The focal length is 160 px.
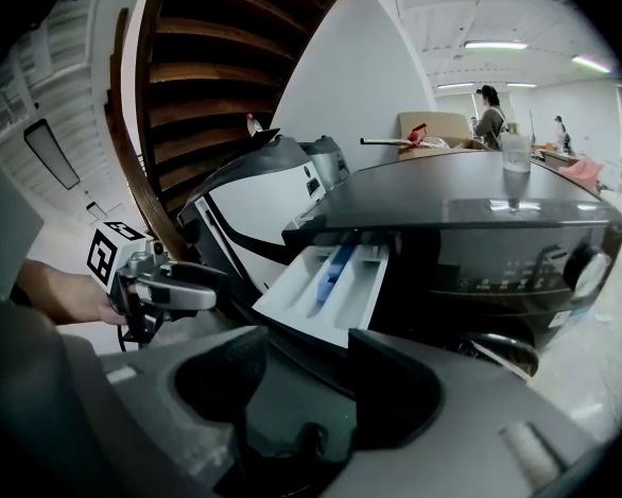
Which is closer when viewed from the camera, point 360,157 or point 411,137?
point 411,137

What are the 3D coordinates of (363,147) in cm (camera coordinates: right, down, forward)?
(49.8, -95.8, 132.8)

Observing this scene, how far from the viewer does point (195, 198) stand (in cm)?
54.2

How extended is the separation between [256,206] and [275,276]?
11.34 inches

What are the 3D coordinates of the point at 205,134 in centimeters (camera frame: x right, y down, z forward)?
(-89.5, -98.5, 104.3)

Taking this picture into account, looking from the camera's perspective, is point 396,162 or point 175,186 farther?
point 175,186

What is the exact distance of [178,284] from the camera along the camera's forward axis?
149 mm

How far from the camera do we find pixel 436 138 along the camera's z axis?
25.11 inches

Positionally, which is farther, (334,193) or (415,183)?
(334,193)

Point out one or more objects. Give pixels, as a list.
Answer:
- drawer [331, 282]

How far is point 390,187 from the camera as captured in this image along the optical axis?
0.306m

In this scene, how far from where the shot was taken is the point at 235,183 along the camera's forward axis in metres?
0.469

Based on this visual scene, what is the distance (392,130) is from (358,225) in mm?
1512

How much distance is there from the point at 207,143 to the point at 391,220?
5.173ft

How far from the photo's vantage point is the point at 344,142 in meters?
1.367

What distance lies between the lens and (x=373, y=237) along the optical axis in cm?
20.5

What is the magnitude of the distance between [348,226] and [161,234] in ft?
4.998

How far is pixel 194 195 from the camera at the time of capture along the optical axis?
1.820 feet
